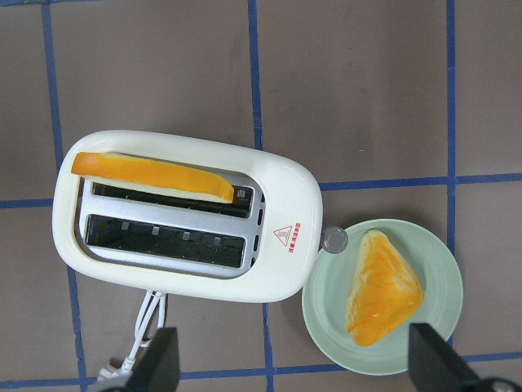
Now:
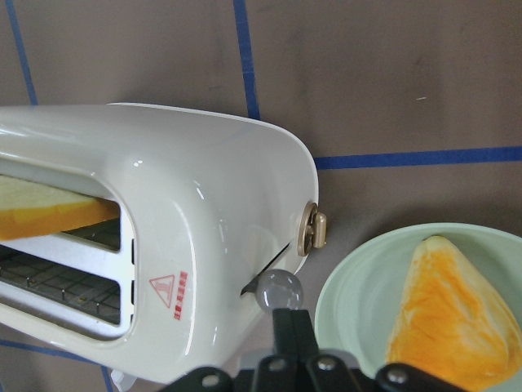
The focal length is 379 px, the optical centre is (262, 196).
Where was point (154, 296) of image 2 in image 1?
[276, 240]
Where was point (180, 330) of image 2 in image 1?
[292, 259]
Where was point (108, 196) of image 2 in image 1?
[247, 184]
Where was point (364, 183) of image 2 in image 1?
[330, 200]
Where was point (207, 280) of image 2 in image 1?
[311, 226]
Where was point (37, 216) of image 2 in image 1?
[230, 188]
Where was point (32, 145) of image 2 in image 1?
[195, 153]
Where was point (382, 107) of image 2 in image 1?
[340, 154]
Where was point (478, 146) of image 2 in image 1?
[390, 178]
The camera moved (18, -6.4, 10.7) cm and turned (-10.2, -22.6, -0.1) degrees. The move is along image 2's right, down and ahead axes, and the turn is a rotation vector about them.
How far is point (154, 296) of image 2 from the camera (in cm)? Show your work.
In image 1: (276, 240)
Lens distortion: small
Corrected for the turn = (276, 240) rotated by (10.2, 22.6, 0.1) degrees = (436, 173)
Parallax in x = 436 − 154 = 282 px
Pixels from centre = 436 − 262 = 174 px
Depth = (focal length × move right − pixels from centre × move ahead) / parallax = (379 × 18 − 174 × 10.7) / 282 = (6822 − 1861.8) / 282 = 4960.2 / 282 = 17.6 cm
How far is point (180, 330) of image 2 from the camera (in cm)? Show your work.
In image 1: (292, 259)
Lens distortion: small
Corrected for the turn = (292, 259) rotated by (10.2, 22.6, 0.1) degrees = (455, 194)
Parallax in x = 455 − 180 = 275 px
Pixels from centre = 455 − 262 = 193 px
Depth = (focal length × move right − pixels from centre × move ahead) / parallax = (379 × 18 − 193 × 10.7) / 275 = (6822 − 2065.1) / 275 = 4756.9 / 275 = 17.3 cm
